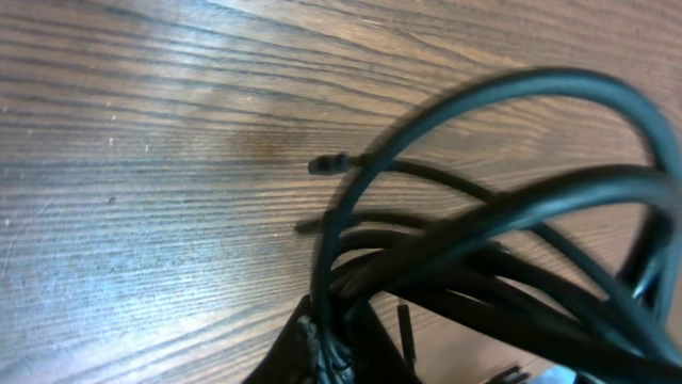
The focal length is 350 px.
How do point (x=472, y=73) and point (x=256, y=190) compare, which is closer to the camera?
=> Point (x=256, y=190)
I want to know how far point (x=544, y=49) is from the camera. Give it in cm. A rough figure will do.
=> 25 centimetres
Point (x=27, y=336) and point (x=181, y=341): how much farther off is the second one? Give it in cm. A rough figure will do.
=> 4 centimetres
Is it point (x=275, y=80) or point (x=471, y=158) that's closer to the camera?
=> Point (x=275, y=80)
